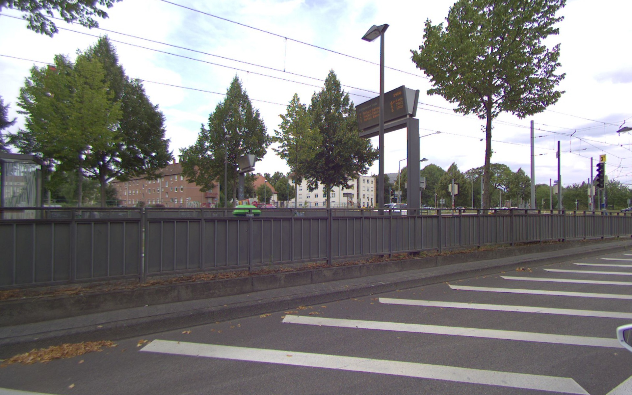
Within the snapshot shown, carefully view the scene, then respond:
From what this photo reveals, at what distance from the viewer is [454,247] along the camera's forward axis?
295 inches

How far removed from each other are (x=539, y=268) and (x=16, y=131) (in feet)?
92.3

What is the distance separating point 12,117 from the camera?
2201 centimetres

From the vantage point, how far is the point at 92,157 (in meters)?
24.6

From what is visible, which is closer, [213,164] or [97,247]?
[97,247]

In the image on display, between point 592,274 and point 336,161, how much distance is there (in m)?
29.5

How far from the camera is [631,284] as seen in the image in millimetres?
5894

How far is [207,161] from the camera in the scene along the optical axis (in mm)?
27270

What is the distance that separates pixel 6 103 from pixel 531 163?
40.4 m

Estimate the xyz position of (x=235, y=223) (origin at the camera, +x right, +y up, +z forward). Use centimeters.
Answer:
(-122, -33, 475)

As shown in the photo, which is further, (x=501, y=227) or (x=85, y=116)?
(x=85, y=116)

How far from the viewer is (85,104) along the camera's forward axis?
1293 centimetres

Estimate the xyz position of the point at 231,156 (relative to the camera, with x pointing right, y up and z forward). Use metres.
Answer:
(-7.85, 3.74, 29.19)

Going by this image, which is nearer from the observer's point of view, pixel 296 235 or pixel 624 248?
pixel 296 235

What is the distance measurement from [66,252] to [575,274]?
870 centimetres

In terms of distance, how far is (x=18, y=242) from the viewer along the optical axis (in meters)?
3.56

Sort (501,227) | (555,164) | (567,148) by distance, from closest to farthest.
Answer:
1. (501,227)
2. (555,164)
3. (567,148)

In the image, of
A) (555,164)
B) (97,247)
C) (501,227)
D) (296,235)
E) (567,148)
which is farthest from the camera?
(567,148)

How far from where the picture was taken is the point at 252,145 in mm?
27445

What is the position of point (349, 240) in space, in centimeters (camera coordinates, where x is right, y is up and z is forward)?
(56, -71, 588)

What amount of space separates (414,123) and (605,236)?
9.65 m

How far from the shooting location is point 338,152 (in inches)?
1290

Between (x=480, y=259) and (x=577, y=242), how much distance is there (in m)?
5.44
